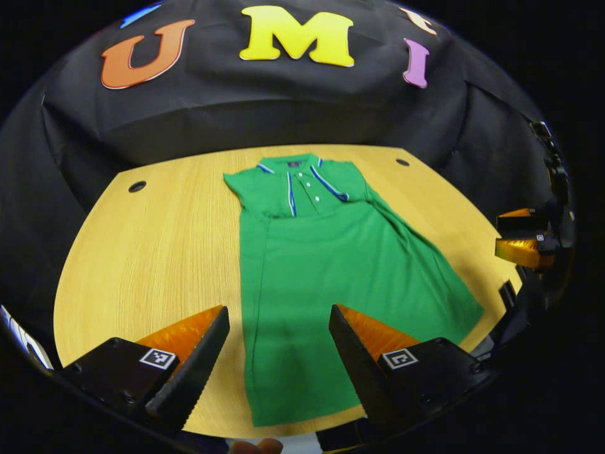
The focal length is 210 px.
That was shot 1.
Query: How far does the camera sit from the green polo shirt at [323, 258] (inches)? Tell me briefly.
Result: Depth: 10.1 in.
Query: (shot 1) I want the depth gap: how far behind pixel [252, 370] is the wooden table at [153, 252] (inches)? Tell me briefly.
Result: 3.6 in farther.
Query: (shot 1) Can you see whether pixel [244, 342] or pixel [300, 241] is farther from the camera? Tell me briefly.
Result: pixel [300, 241]
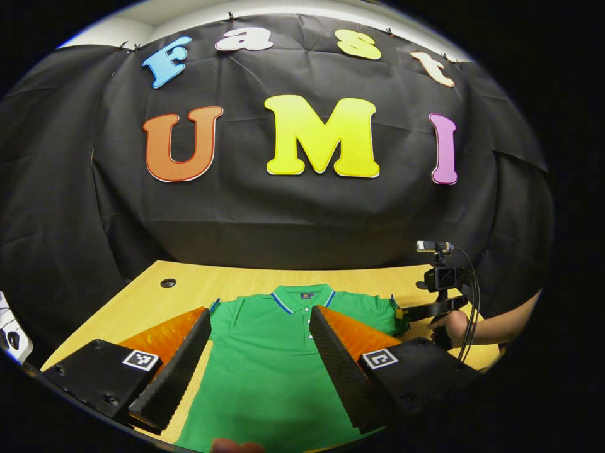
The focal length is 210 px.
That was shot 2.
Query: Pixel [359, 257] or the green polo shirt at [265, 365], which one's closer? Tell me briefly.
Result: It's the green polo shirt at [265, 365].
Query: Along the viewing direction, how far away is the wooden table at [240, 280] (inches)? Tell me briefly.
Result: I'd estimate 22.9 in.
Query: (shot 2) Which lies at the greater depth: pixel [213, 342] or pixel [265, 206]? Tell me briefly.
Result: pixel [265, 206]
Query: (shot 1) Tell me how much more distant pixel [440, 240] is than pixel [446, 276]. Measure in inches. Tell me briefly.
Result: Roughly 2.9 in farther from the camera.
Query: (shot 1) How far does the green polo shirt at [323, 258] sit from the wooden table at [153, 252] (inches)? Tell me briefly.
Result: roughly 9.8 in
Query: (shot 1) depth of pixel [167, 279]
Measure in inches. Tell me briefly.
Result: 8.2 in or so.
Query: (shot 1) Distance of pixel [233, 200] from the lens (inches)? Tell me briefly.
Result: Pixel [233, 200] sits about 13.4 in away.
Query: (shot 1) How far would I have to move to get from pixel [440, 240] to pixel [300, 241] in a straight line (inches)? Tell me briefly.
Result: It's about 10.2 in.
